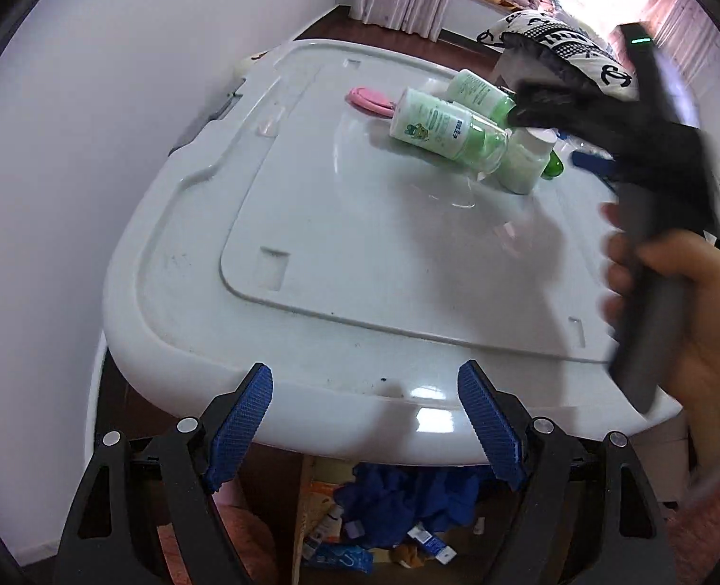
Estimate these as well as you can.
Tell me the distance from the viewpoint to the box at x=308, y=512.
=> About 35.5 centimeters.
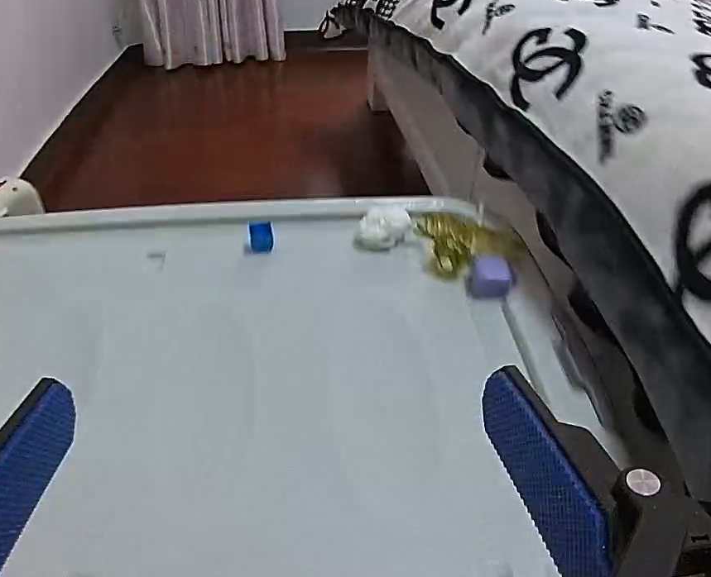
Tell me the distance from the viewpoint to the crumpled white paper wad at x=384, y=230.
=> About 43.5 centimeters.
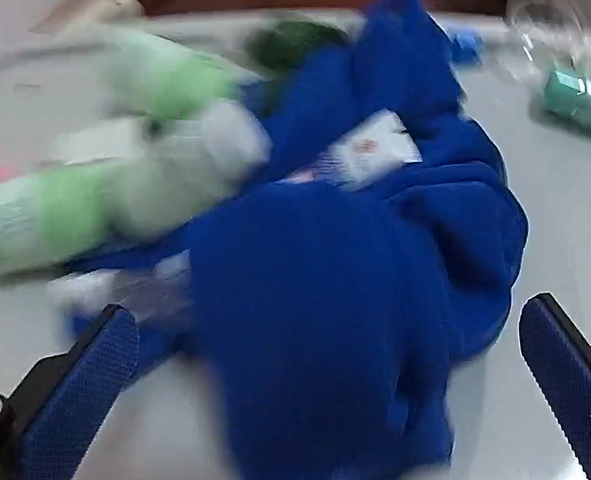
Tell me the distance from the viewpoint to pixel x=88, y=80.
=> About 31.1 centimeters.
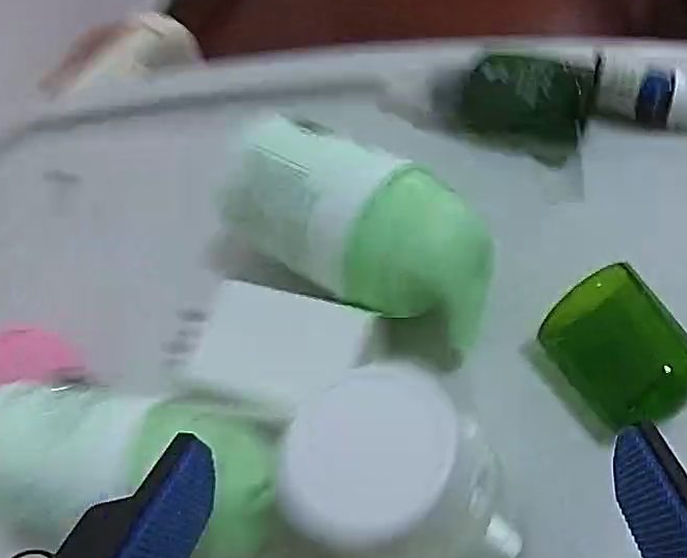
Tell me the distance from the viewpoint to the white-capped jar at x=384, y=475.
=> About 11.5 centimeters.
